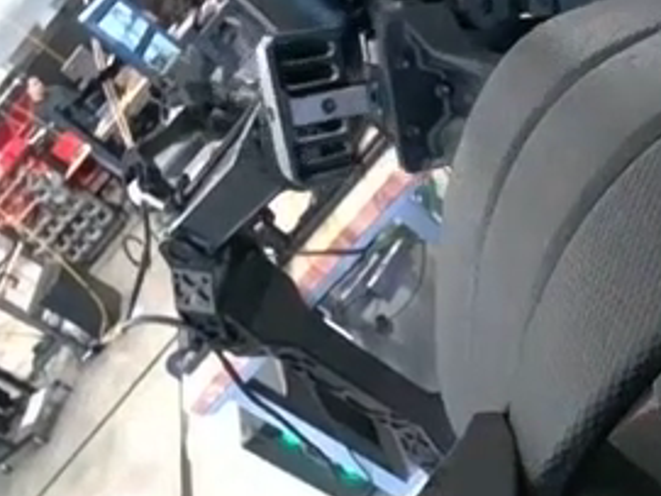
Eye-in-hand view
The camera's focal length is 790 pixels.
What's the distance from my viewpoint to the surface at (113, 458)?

475 cm

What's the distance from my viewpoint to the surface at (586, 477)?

8 cm

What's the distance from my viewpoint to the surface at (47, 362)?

601 cm

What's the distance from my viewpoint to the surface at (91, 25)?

292 cm

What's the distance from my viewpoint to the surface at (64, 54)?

537 cm

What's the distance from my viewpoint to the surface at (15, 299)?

575 cm

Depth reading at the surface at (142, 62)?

296 cm

